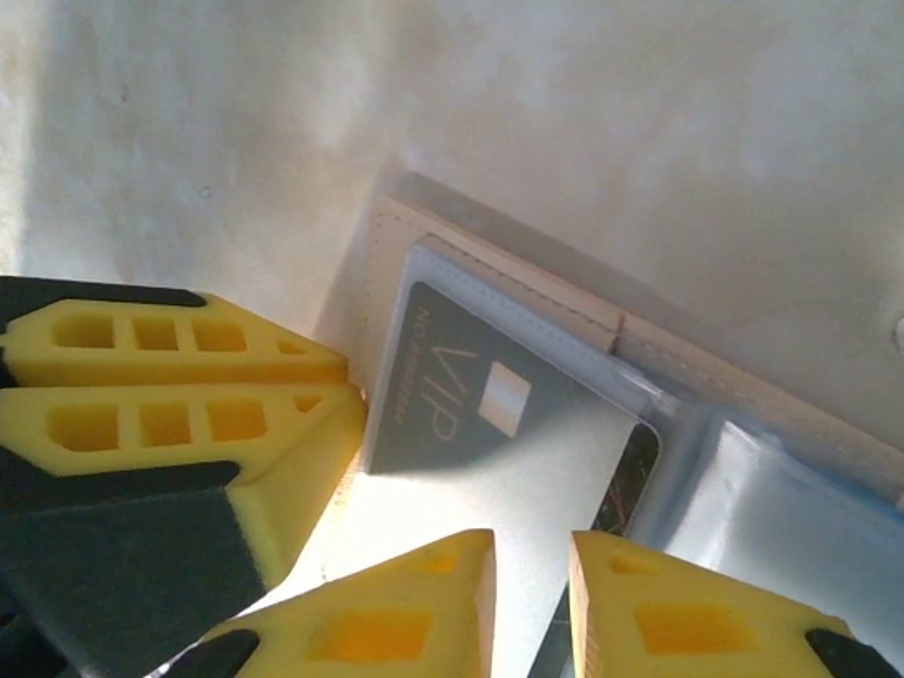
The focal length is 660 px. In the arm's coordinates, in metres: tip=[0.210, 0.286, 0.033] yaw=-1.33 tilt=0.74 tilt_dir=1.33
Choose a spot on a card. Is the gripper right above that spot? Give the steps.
Card: at (481, 401)
Where the gripper would land: (577, 536)
Offset right in the picture ≈ -0.020 m
Offset up in the picture ≈ 0.018 m
Picture right, in the arm's axes = (cos(yaw), sin(yaw)) = (cos(-1.33), sin(-1.33)) = (0.238, -0.971)
Picture up, in the arm's axes = (-sin(yaw), cos(yaw)) = (0.971, 0.238)
Move = offset right · picture right + offset up · picture up = -0.020 · (0.238, -0.971) + 0.018 · (0.971, 0.238) = (0.013, 0.024) m
New position = tip + move = (0.210, 0.286) + (0.013, 0.024) = (0.223, 0.310) m
Length of the move = √(0.013² + 0.024²) = 0.027 m
Lined up (within 0.02 m)? 0.027 ≥ 0.02, so no
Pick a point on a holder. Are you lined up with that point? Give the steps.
Holder: at (378, 276)
Where the gripper would land: (577, 536)
Offset right in the picture ≈ -0.060 m
Offset up in the picture ≈ 0.037 m
Picture right, in the arm's axes = (cos(yaw), sin(yaw)) = (cos(-1.33), sin(-1.33)) = (0.238, -0.971)
Picture up, in the arm's axes = (-sin(yaw), cos(yaw)) = (0.971, 0.238)
Move = offset right · picture right + offset up · picture up = -0.060 · (0.238, -0.971) + 0.037 · (0.971, 0.238) = (0.022, 0.067) m
New position = tip + move = (0.210, 0.286) + (0.022, 0.067) = (0.232, 0.353) m
Length of the move = √(0.022² + 0.067²) = 0.071 m
Lined up (within 0.02 m)? 0.071 ≥ 0.02, so no
